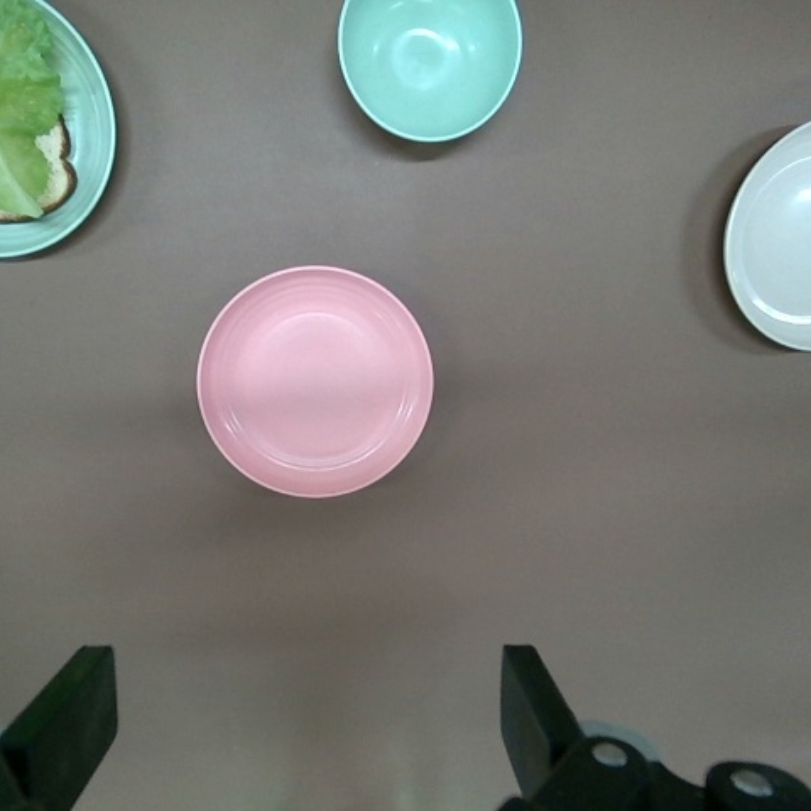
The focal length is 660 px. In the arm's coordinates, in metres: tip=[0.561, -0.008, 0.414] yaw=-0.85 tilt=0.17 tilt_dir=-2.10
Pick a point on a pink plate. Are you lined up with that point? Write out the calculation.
Pink plate: pixel (315, 375)
Where the gripper would land: (311, 364)
Gap right in the image: about 0.002 m
Gap up in the image: about -0.010 m
Image right, in the arm's axes = (cos(yaw), sin(yaw)) = (cos(-0.85), sin(-0.85)) = (0.660, -0.751)
Image up, in the arm's axes = (-sin(yaw), cos(yaw)) = (0.751, 0.660)
Move = gap right * image right + gap up * image up = 0.002 * (0.660, -0.751) + (-0.010) * (0.751, 0.660) = (-0.006, -0.008) m
Target = tip + move = (0.561, -0.008) + (-0.006, -0.008) = (0.555, -0.016) m
Distance to move = sqrt((-0.006)^2 + (-0.008)^2) = 0.010 m
Lined up (within 0.02 m)? 0.010 < 0.02, so yes
